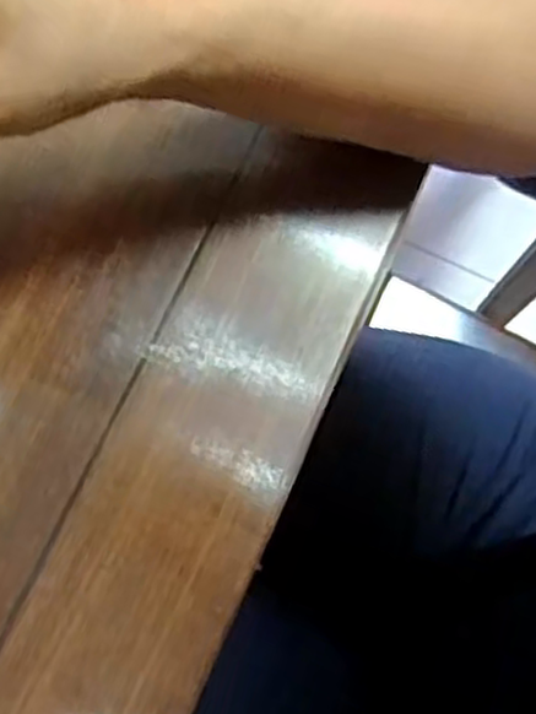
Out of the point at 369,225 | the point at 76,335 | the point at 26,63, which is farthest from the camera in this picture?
the point at 369,225

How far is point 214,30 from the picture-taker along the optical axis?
0.25m

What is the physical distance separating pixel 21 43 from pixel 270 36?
0.272ft

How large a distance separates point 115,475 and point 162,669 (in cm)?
6.7

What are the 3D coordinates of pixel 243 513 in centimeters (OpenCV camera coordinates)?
(-1.0, 5.5, 31.2)

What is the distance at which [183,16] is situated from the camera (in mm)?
240

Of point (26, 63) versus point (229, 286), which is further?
point (229, 286)

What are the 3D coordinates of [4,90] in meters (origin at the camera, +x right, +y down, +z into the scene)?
(-0.066, -0.067, 0.207)

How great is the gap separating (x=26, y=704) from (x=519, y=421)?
36.3 cm

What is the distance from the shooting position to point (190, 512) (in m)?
0.31

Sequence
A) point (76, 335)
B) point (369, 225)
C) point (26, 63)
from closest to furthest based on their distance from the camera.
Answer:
point (26, 63), point (76, 335), point (369, 225)

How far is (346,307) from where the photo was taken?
1.103ft

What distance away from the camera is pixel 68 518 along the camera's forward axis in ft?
1.00

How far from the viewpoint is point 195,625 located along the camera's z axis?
0.30m

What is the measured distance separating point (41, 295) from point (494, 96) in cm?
17.7

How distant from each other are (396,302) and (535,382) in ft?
0.54

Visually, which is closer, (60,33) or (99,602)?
(60,33)

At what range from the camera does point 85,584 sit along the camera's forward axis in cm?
29.8

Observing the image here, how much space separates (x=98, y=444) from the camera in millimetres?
311

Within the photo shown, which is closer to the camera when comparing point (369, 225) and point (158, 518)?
point (158, 518)

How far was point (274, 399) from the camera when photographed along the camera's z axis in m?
0.32

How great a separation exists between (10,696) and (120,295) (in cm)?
14.6

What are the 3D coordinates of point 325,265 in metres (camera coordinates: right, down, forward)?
(0.021, -0.036, 0.342)
